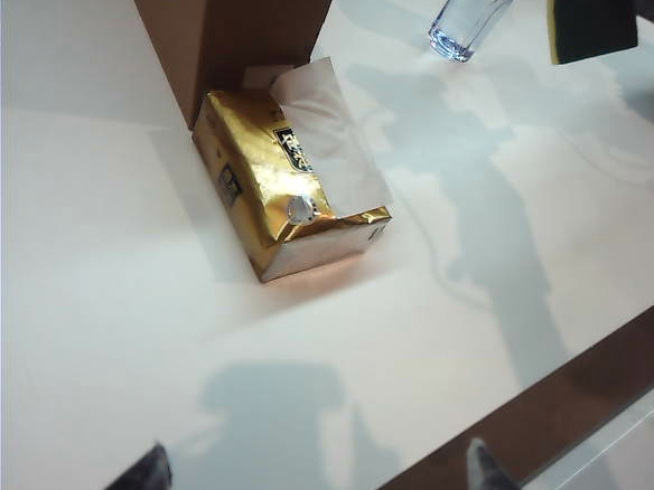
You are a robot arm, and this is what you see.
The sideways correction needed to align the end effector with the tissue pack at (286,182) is 50 mm left.
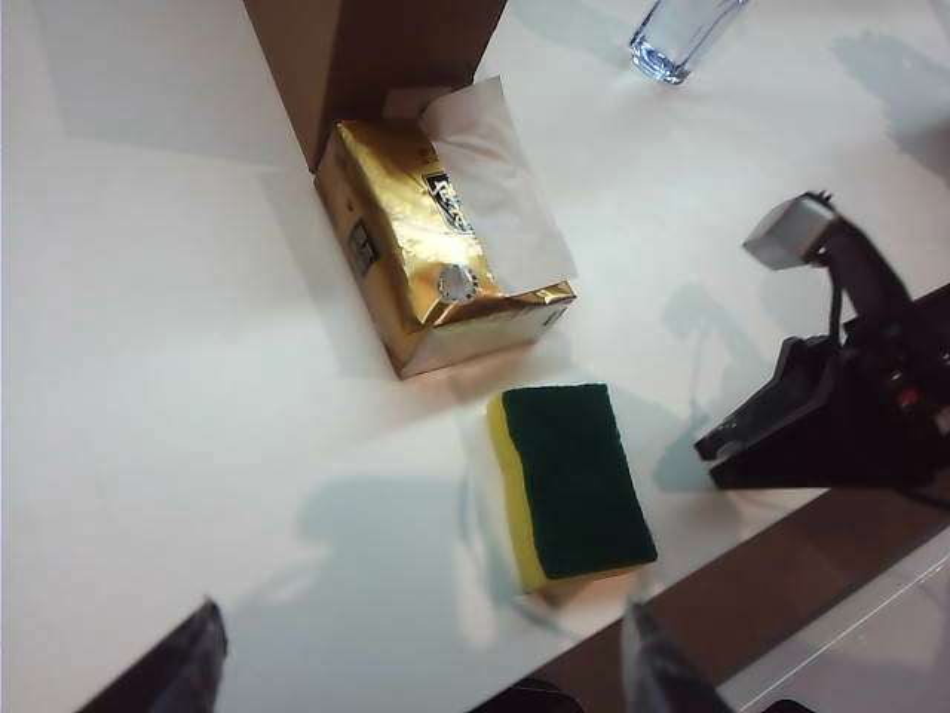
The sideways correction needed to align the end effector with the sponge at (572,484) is 52 mm right.
